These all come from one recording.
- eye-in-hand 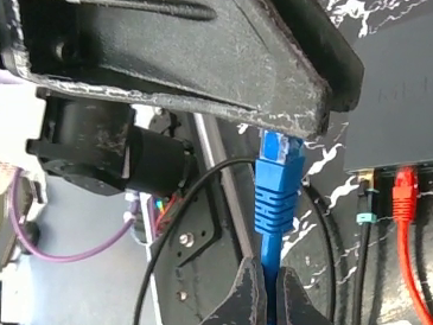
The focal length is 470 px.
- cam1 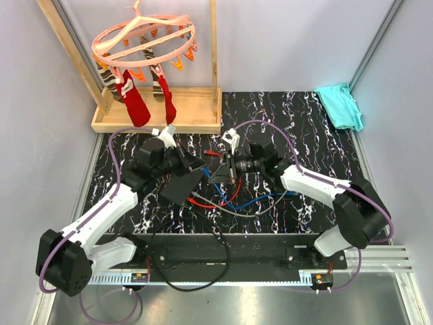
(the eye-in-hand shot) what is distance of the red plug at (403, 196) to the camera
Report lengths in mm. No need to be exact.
The depth of the red plug at (403, 196) is 278 mm.
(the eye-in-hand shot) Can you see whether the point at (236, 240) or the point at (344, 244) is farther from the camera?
Ranking the point at (236, 240) and the point at (344, 244) by depth, the farther comes out as the point at (236, 240).
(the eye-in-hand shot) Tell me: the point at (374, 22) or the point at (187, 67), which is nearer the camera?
Measured from the camera, the closer of the point at (374, 22) and the point at (187, 67) is the point at (187, 67).
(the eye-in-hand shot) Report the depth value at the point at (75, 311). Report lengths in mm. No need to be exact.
The point at (75, 311) appears at a camera distance of 627 mm.
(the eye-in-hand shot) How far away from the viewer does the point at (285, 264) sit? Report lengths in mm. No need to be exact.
The point at (285, 264) lies at roughly 362 mm from the camera.
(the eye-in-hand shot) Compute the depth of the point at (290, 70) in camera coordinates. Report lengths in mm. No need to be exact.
From where the picture was taken, the point at (290, 70) is about 102 mm away.
